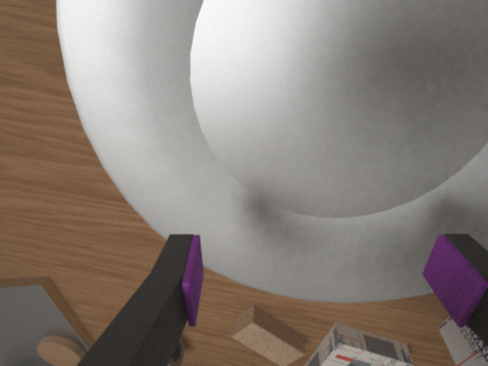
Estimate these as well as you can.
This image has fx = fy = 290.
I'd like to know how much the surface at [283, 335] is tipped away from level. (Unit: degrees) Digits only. 89
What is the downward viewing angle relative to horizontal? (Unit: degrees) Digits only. 60
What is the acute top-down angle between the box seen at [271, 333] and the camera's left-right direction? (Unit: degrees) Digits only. 37
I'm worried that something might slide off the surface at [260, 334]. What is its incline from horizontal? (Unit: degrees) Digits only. 1
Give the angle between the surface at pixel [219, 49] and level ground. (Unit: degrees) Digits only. 0
